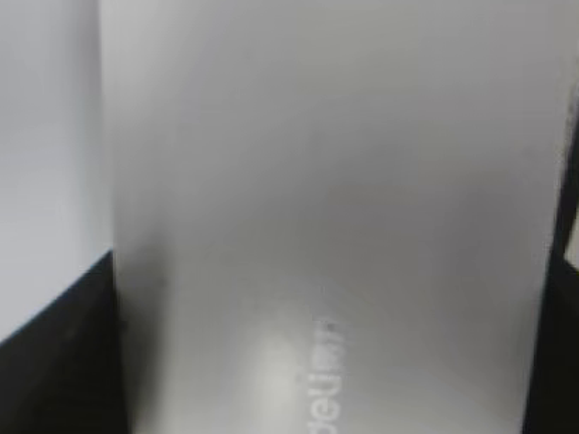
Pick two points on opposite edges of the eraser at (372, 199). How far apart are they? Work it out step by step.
Actual size: about 5.8 cm
Opposite edges: (113, 199), (555, 199)
Size in the image = 555 - 113 = 442 px
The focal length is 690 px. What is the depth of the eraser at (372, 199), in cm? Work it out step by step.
Depth = focal length * actual size / size in the image = 690 * 5.8 / 442 = 9.1 cm
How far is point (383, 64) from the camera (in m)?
0.087
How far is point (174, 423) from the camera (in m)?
0.099
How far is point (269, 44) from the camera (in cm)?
8.7
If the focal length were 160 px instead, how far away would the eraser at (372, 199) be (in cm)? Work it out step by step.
Depth = focal length * actual size / size in the image = 160 * 5.8 / 442 = 2.1 cm
